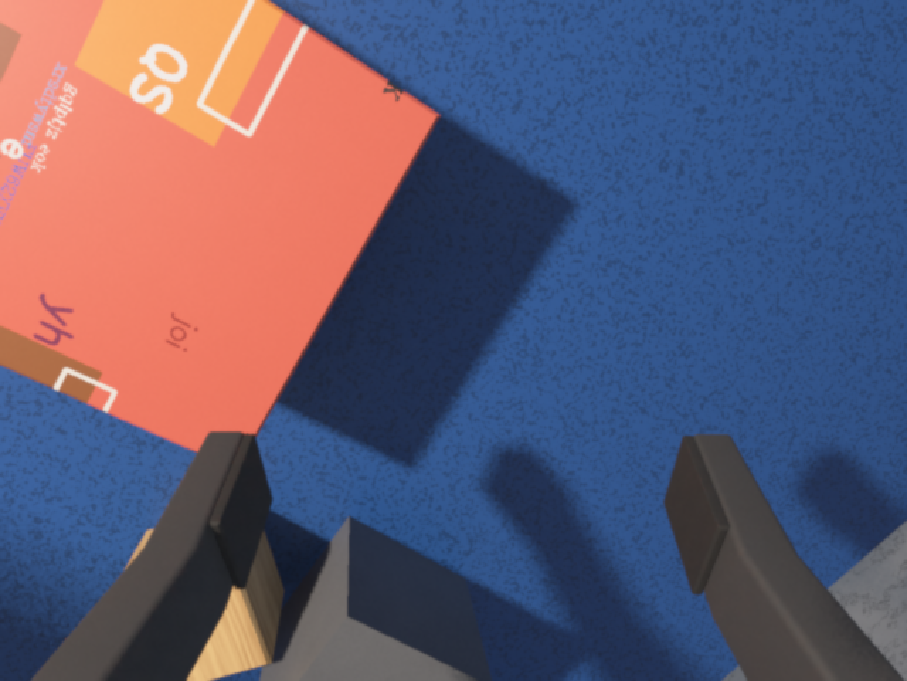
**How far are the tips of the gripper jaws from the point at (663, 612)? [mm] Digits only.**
179

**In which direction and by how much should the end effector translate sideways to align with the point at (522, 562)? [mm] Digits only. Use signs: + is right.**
+23

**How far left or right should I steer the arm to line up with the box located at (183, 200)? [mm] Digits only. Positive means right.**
-65

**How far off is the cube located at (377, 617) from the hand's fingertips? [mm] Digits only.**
82

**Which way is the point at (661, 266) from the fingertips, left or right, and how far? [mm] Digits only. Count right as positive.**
+69

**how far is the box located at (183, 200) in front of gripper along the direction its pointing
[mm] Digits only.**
40

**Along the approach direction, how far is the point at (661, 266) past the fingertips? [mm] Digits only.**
104

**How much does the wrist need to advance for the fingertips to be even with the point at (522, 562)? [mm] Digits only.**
56

